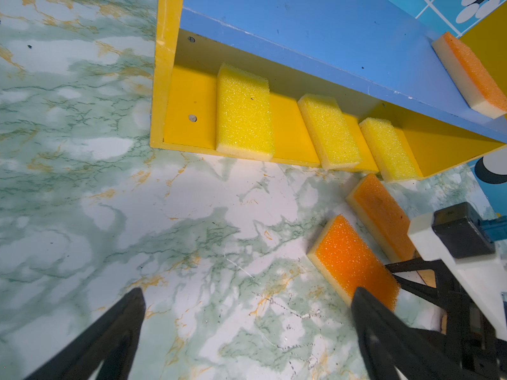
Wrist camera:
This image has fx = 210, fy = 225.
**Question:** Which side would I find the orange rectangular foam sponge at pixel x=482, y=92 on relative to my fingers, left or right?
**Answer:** right

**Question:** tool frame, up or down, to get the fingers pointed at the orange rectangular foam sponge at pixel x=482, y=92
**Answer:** up

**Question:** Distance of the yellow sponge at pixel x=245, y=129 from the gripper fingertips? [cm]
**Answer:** 18.9

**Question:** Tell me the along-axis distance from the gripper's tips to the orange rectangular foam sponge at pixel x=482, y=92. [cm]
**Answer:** 22.1

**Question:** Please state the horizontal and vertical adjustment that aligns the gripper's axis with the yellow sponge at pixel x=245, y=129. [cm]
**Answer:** right by 0.2 and up by 2.2

